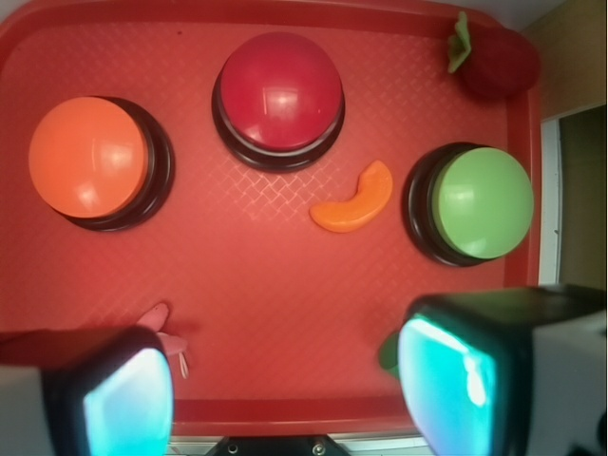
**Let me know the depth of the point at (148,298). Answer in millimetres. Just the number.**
212

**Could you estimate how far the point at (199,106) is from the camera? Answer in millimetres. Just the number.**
211

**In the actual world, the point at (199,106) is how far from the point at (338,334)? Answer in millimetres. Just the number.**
186

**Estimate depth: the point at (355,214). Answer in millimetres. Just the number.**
201

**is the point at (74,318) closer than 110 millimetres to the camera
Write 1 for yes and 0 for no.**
0

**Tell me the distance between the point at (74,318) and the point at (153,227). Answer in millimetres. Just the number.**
86

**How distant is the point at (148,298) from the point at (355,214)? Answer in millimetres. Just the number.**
151

